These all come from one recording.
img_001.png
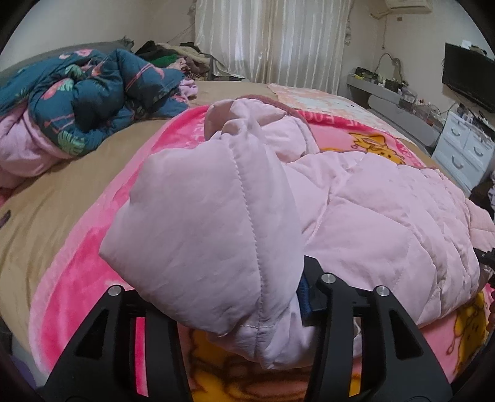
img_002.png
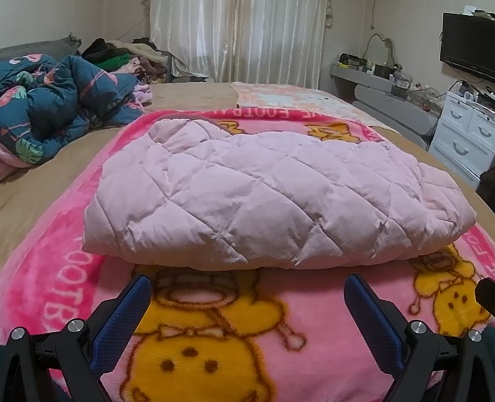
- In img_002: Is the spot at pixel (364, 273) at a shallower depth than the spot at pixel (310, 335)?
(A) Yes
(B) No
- (B)
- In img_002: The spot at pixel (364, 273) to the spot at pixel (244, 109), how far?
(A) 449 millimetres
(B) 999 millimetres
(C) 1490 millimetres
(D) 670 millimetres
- (D)
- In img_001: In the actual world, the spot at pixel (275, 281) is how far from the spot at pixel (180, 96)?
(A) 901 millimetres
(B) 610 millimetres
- (A)
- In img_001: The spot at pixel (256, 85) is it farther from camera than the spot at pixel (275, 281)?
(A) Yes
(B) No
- (A)
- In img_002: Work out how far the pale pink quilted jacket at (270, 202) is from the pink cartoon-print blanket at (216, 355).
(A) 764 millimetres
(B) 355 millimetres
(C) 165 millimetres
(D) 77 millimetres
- (C)
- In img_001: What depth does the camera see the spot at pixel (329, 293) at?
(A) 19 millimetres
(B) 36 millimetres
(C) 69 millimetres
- (C)
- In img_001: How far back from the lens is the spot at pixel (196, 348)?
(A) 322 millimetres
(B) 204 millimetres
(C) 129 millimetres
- (C)
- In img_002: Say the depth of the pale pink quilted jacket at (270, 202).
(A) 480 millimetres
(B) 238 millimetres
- (B)
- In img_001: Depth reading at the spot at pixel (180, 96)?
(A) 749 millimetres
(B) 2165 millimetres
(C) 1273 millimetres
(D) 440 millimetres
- (A)
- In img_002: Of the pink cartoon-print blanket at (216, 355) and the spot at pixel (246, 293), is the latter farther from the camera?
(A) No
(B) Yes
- (B)
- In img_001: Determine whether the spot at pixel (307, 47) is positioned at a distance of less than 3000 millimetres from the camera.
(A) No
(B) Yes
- (B)
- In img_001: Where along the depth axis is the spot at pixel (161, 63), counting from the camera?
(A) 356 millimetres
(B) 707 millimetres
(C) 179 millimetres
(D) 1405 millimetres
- (D)
